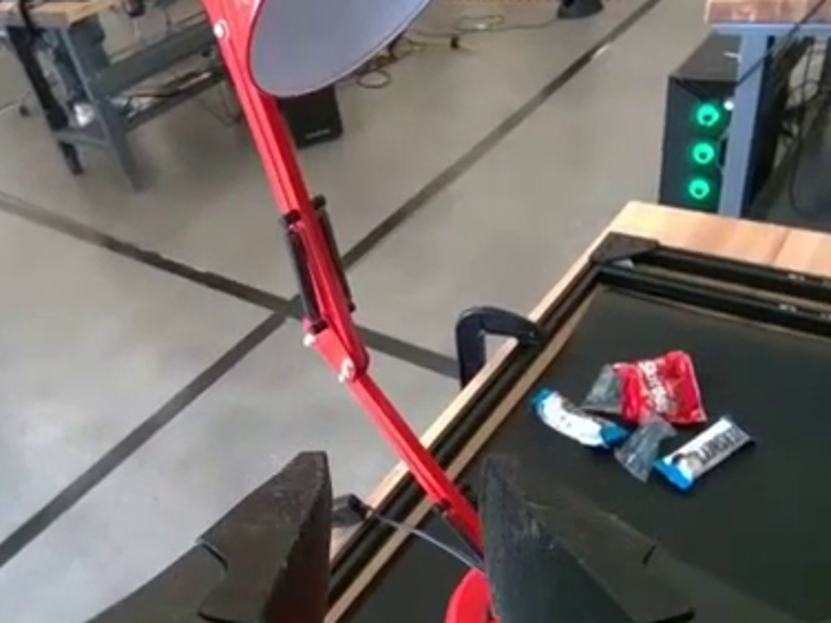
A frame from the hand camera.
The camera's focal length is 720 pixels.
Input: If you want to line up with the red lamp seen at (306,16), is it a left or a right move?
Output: Left.
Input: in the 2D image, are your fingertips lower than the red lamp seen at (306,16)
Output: Yes.
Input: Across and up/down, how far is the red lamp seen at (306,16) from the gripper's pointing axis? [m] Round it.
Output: Left by 0.03 m, up by 0.09 m.
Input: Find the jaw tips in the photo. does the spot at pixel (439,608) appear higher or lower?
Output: Lower.
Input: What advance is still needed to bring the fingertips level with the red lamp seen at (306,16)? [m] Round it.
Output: 0.24 m.
